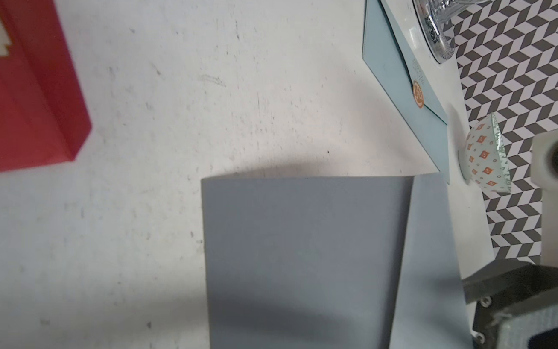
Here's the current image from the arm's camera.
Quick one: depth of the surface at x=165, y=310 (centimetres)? 9.1 cm
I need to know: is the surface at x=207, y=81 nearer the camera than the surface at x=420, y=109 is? yes
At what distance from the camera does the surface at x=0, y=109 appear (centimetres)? 8.0 cm
